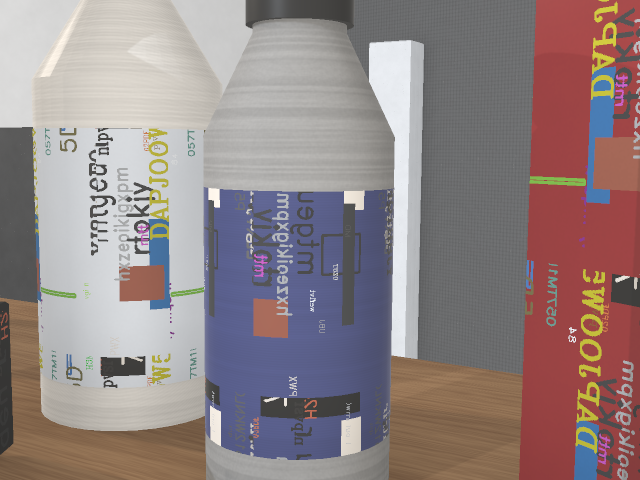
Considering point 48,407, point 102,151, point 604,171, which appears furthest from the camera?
point 48,407

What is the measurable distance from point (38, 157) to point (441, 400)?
0.172 metres

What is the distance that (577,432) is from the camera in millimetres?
209

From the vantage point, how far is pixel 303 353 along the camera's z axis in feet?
0.685

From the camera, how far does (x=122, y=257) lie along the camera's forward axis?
0.269m

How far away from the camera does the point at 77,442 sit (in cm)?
26.5

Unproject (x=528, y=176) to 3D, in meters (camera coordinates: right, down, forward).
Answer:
(0.681, -0.207, 2.667)

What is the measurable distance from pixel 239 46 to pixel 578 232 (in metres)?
2.959

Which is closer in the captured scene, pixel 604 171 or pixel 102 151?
pixel 604 171

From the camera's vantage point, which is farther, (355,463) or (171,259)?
(171,259)

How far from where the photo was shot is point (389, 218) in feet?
0.728

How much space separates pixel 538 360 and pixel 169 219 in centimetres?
12.8

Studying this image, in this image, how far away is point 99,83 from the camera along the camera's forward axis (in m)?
0.263

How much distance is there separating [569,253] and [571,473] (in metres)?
0.057

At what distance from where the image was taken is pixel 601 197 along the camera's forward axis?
199mm

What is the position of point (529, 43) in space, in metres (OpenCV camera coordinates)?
(0.674, -0.633, 2.630)

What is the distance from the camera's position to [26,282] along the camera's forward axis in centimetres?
140.1

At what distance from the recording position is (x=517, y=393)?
1.057 ft

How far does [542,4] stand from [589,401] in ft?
0.336

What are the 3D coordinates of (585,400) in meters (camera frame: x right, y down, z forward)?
(0.067, 0.041, 0.206)

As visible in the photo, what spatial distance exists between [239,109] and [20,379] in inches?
7.33

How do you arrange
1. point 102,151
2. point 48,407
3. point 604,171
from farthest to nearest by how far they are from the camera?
point 48,407 → point 102,151 → point 604,171

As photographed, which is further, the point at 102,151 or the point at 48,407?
the point at 48,407
